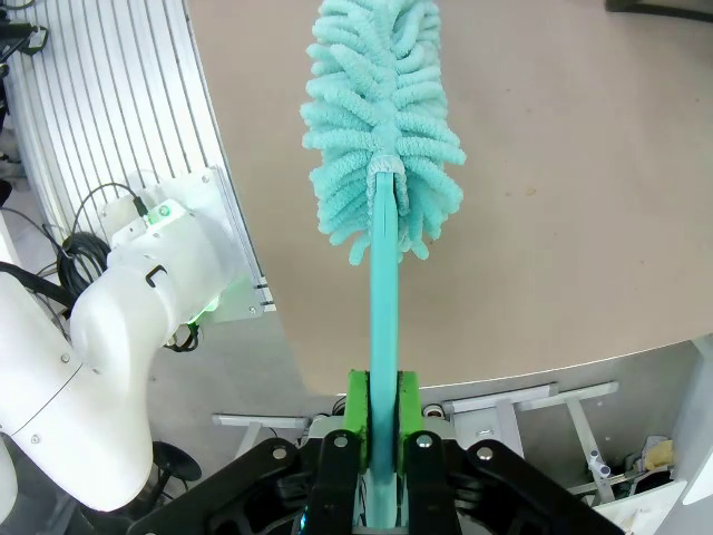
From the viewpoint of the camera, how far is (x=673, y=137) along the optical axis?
0.303m

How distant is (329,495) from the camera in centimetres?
8.3

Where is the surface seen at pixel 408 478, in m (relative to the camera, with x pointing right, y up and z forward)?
(0.013, -0.051, 0.092)

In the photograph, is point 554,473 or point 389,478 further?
point 554,473

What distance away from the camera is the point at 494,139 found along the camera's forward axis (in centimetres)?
34.4

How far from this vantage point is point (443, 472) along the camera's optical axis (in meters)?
0.093

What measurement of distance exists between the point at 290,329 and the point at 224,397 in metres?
1.457

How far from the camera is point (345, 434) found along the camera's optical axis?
0.107 m

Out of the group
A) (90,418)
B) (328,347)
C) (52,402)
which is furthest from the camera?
(328,347)

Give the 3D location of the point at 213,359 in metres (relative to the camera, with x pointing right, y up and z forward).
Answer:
(-0.612, -0.360, 1.638)

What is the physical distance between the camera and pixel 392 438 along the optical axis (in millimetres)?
129

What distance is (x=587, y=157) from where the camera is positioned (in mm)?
335

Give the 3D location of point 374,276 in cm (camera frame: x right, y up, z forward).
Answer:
(0.7, 0.0, 13.9)

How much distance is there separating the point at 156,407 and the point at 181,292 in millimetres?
1759

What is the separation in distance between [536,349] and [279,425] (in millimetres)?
1522

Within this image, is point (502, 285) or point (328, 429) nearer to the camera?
point (328, 429)

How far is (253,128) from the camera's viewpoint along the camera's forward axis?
0.366 meters

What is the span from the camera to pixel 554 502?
77mm

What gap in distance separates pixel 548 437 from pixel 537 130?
5.374 ft

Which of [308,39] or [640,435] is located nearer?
[308,39]

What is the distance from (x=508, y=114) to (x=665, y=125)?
0.177 metres

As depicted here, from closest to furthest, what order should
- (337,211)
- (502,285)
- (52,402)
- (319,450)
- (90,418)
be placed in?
(319,450), (337,211), (52,402), (90,418), (502,285)

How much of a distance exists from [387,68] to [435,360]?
1.233 feet
